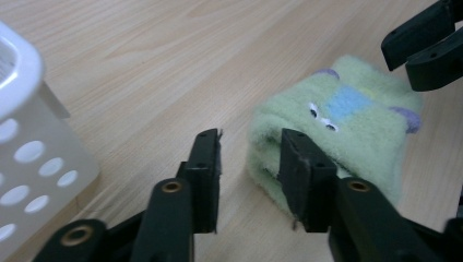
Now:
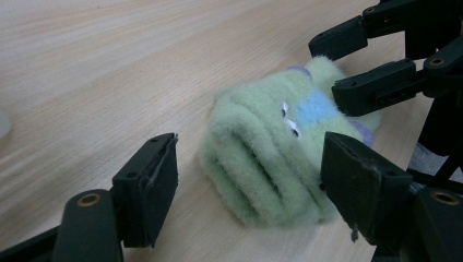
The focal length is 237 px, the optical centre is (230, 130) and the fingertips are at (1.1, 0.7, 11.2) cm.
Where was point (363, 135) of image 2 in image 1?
[405, 117]
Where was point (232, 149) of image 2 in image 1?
[271, 152]
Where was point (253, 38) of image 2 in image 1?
[276, 54]
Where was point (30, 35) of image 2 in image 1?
[99, 97]
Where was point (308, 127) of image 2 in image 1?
[344, 120]
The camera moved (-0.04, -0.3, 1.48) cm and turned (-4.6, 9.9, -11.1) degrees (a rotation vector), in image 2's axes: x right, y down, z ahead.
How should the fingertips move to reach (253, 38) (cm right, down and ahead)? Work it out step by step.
Match in image 1: (276, 54)
Lens distortion: small
Corrected for the turn = (276, 54) rotated by (4.6, -9.9, 11.1) degrees = (251, 41)
Shift in y = 41 - 38 = 3 px, too small to triangulate
Depth ≈ 19.5 cm
Right of the camera = (x - centre x) · depth / focal length = (253 - 230) · 19.5 / 237 = 1.9 cm
Down from the camera = (y - centre y) · depth / focal length = (38 - 130) · 19.5 / 237 = -7.6 cm
Offset = (right, down, depth) - fingertips = (1.9, -7.6, 19.5) - (1.1, 0.7, 11.2) = (0.8, -8.3, 8.3) cm
Between the fingers? no
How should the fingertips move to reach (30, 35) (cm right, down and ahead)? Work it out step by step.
Match in image 1: (99, 97)
Lens distortion: small
Corrected for the turn = (99, 97) rotated by (4.6, -9.9, 11.1) degrees = (49, 39)
Shift in x = 49 - 30 = 19 px
Pixels from centre = 49 - 230 = -181 px
Depth = (focal length · move right - pixels from centre · move ahead) / shift = (237 · (-0.04) - (-181) · 1.48) / 19 = (-9.48 - (-267.88)) / 19 = 258.4 / 19 = 13.6 cm
Right of the camera = (x - centre x) · depth / focal length = (30 - 230) · 13.6 / 237 = -11.5 cm
Down from the camera = (y - centre y) · depth / focal length = (35 - 130) · 13.6 / 237 = -5.5 cm
Offset = (right, down, depth) - fingertips = (-11.5, -5.5, 13.6) - (1.1, 0.7, 11.2) = (-12.6, -6.2, 2.4) cm
Between the fingers? no
